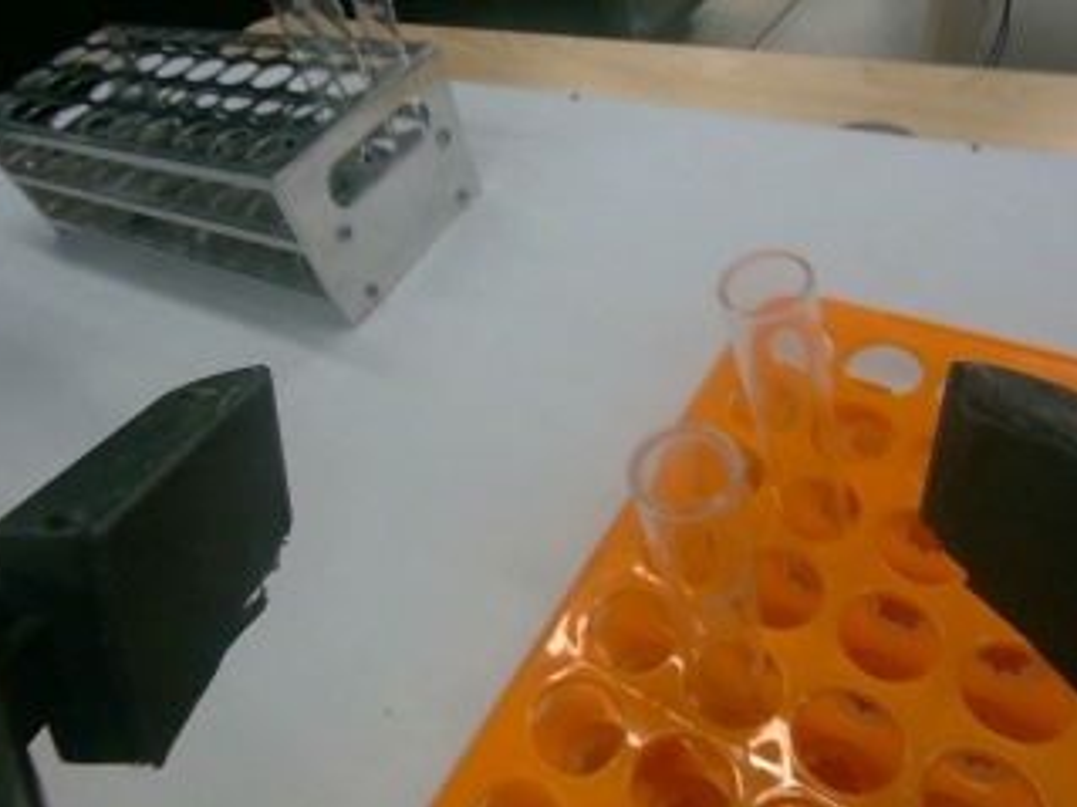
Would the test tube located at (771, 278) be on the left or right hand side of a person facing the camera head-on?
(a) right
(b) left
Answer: (b)
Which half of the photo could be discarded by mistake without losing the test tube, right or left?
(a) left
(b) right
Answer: (a)
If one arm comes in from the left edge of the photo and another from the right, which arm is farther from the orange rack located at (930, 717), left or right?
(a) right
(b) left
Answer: (b)
